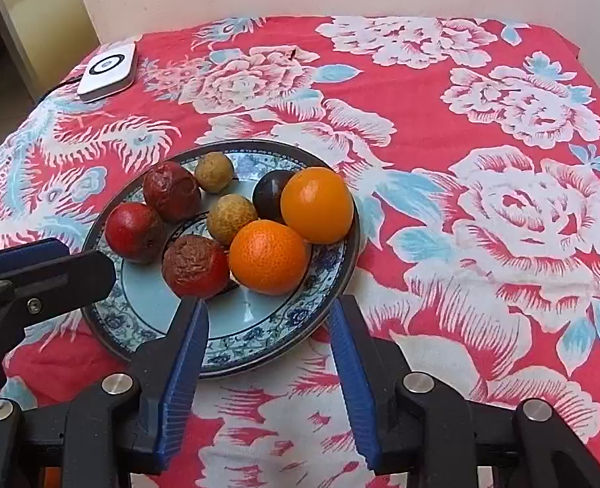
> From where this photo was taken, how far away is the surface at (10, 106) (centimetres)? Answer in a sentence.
Seen from the camera, the surface at (10, 106) lies at a depth of 163.8 centimetres.
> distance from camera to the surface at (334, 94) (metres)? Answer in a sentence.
From the viewpoint of this photo, the surface at (334, 94) is 0.289 metres away.
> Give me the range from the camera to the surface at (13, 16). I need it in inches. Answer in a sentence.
The depth of the surface at (13, 16) is 39.9 inches.
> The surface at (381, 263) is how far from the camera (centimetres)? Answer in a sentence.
From the lens, the surface at (381, 263) is about 19.3 centimetres away.
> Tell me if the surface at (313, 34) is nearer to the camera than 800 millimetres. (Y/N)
Y
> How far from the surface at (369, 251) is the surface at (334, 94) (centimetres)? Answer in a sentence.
Taking depth into account, the surface at (334, 94) and the surface at (369, 251) are 14.6 centimetres apart.
